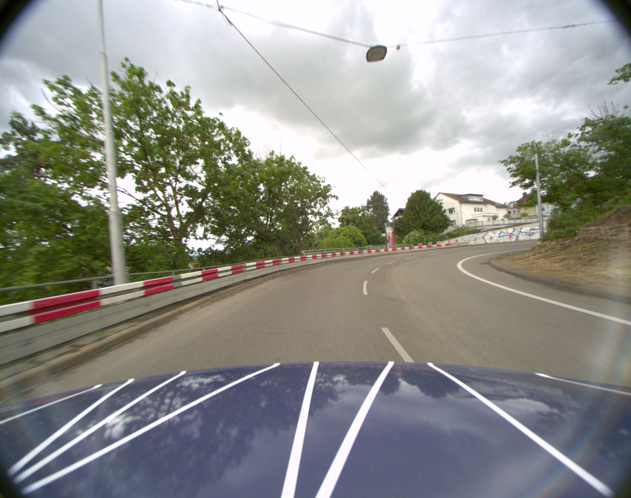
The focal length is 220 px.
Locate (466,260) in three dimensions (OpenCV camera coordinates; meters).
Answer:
(14.03, 0.82, 20.77)

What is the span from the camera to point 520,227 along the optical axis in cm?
4165

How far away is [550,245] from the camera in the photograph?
53.7 feet

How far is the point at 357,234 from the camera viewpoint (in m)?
37.2

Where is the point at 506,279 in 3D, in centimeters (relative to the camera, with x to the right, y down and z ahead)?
(913, 135, 1067)

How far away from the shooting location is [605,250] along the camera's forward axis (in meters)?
10.3

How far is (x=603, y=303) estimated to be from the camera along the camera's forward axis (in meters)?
6.40

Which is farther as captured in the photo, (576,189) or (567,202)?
(576,189)

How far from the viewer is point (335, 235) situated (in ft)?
127

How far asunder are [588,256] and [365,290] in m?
11.5

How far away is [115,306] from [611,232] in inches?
765

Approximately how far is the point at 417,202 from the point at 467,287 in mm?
42303

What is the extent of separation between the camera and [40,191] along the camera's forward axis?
5.82 m

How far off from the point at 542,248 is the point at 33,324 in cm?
2566

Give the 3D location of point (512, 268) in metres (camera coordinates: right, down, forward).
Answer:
(11.76, 1.03, 13.33)

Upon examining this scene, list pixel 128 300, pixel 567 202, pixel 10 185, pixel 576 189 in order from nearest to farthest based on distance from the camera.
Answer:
pixel 128 300
pixel 10 185
pixel 567 202
pixel 576 189

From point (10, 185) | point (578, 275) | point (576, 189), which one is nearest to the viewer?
point (10, 185)

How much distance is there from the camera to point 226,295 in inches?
296

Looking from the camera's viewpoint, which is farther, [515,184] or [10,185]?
[515,184]

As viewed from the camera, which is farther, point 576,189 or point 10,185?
point 576,189

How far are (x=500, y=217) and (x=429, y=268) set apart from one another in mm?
46987

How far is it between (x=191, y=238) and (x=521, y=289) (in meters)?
14.8

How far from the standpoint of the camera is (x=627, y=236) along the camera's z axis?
9643 mm
